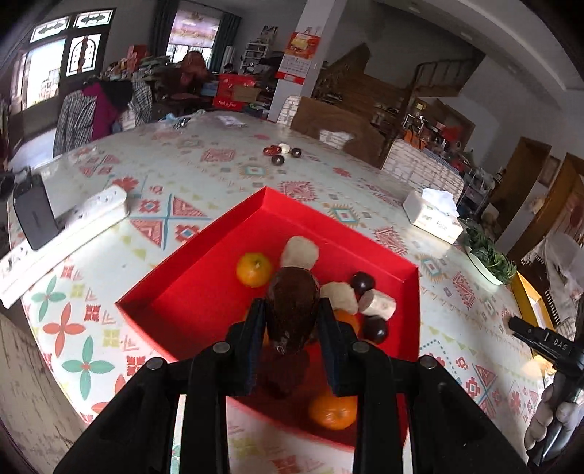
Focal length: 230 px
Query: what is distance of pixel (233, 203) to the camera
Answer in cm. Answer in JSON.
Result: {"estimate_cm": 30.8}
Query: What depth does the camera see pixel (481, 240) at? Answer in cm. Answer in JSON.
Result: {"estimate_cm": 43.6}
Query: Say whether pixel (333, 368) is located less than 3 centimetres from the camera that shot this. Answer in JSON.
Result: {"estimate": false}
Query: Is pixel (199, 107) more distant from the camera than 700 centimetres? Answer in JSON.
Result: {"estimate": false}
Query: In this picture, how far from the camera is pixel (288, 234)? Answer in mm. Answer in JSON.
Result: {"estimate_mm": 287}
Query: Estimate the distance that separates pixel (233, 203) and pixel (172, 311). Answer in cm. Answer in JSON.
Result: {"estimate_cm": 18.4}
